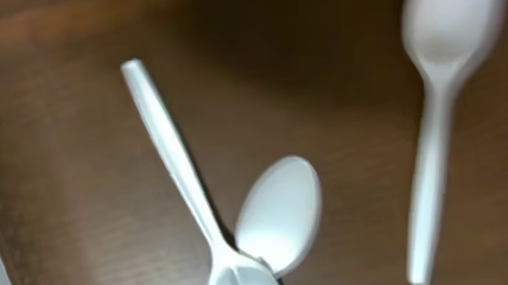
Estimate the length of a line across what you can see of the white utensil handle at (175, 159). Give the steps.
Real size ≈ 10.0 cm
Opposite edges: (129, 60), (215, 244)
Size in pixels = √((215 − 129)² + (244 − 60)²) = 203 px
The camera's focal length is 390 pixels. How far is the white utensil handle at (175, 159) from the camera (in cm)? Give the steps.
Depth = focal length × real size ÷ size in pixels = 390 × 10.0 ÷ 203 = 19.2 cm
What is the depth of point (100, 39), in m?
0.18
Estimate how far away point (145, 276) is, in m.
0.20
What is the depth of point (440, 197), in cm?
19.6
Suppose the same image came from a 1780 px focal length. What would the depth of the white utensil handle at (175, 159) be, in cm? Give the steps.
Depth = focal length × real size ÷ size in pixels = 1780 × 10.0 ÷ 203 = 87.7 cm
